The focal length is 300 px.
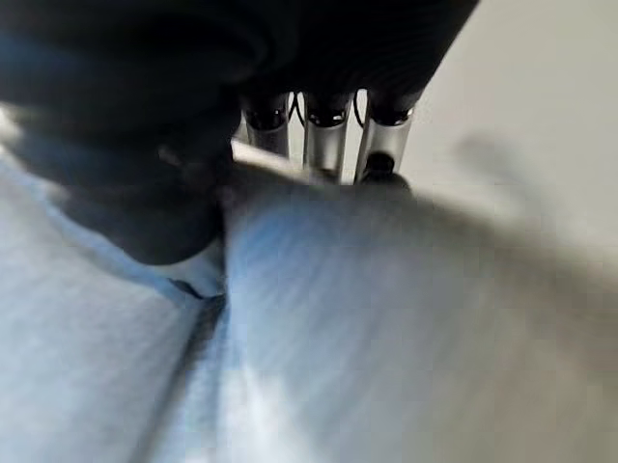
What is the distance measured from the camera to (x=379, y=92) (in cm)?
9.0

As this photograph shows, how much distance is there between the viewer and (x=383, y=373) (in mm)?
66

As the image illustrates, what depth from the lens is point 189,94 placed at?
6.0cm

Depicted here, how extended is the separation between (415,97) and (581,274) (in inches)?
2.61

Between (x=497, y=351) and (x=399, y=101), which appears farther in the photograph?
(x=399, y=101)

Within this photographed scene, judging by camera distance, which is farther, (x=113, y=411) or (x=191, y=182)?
(x=113, y=411)

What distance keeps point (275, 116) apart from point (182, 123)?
6.4 cm

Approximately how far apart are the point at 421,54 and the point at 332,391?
0.267 ft

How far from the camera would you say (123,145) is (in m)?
0.066

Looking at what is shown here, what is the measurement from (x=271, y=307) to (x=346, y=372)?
0.025 m

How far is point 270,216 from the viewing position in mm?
96

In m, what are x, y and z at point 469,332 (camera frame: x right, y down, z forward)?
(0.040, 0.019, 0.069)

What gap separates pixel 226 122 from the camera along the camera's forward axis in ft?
0.233

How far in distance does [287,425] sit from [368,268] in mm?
42

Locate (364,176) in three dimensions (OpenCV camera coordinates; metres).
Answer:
(0.031, -0.031, 0.133)

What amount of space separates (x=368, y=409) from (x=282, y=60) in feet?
0.252

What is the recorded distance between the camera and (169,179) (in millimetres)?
78

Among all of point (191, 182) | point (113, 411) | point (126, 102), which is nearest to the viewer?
point (126, 102)

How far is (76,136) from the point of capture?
6.3 centimetres

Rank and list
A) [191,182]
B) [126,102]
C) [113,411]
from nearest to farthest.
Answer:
1. [126,102]
2. [191,182]
3. [113,411]

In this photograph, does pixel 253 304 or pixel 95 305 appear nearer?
pixel 253 304

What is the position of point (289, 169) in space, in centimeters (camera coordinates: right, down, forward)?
(-0.2, -2.7, 10.5)

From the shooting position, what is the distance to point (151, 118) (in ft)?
0.204
